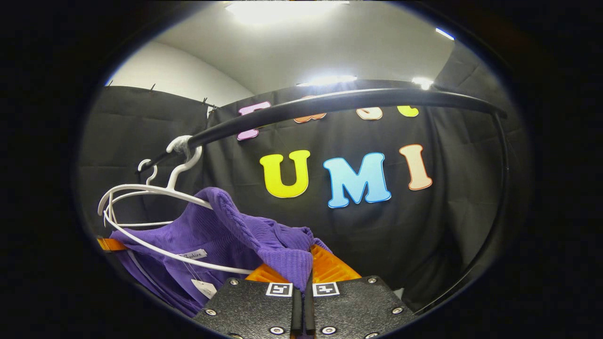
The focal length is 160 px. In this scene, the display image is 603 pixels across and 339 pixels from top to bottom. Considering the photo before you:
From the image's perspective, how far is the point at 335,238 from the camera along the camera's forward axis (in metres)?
0.748

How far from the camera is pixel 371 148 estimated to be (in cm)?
81.6

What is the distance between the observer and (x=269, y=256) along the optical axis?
0.091 metres

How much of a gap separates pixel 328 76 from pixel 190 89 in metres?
2.557

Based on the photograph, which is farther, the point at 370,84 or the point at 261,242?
the point at 370,84

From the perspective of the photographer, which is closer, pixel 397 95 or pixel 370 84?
pixel 397 95

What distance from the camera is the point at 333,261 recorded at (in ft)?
0.311

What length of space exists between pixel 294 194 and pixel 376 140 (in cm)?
62.4

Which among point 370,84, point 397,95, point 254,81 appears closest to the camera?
point 397,95

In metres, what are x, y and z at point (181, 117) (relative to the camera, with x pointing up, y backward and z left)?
(0.536, -0.873, 1.016)

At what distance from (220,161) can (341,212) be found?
0.911 meters

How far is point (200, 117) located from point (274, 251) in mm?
1497

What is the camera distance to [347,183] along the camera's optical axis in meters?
0.808

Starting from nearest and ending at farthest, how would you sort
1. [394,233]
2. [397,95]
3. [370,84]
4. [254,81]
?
1. [397,95]
2. [394,233]
3. [370,84]
4. [254,81]

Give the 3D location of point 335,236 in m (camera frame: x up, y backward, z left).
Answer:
(-0.394, -0.754, -0.183)

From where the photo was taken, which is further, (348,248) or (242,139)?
(242,139)

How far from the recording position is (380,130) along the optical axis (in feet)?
2.699

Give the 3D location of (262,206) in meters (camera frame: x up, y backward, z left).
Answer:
(-0.237, -0.890, 0.247)

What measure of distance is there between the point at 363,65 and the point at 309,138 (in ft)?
8.446

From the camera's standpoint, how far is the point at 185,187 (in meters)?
0.822

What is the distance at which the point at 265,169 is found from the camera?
3.151 ft

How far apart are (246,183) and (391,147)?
3.165 feet

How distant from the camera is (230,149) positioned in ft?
3.381
